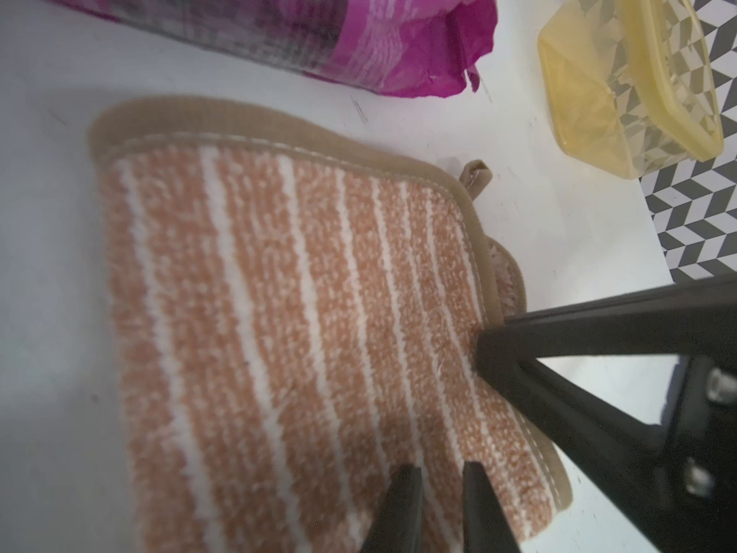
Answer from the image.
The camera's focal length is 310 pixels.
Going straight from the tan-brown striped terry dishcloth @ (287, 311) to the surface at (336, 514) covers 5.5 cm.
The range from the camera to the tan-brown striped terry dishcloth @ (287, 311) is 8.3 cm.
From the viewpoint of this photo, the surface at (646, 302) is 6.8 cm away.
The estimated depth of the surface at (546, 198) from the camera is 21.4 cm.
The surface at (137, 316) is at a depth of 7.1 cm.
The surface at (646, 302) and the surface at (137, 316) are 11.7 cm apart.
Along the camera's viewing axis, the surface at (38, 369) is 7.6 cm out.
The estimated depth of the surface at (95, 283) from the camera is 8.3 cm.
